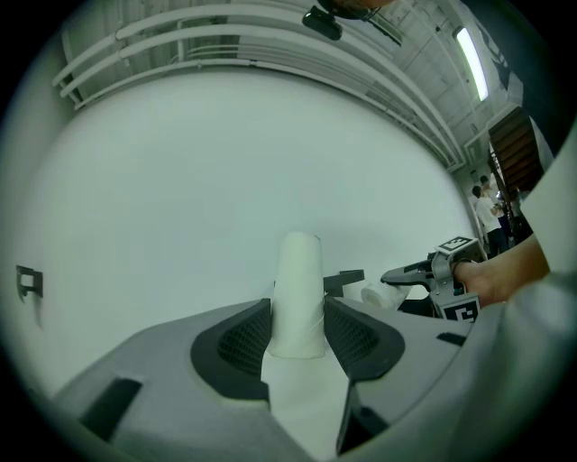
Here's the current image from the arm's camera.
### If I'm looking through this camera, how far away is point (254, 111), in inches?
19.1 in

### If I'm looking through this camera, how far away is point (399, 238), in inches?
17.6 in

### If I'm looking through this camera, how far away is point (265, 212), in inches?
13.3 in

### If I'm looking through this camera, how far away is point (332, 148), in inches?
20.7 in

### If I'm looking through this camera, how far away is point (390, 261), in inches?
15.6 in

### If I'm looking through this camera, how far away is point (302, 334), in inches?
3.8 in

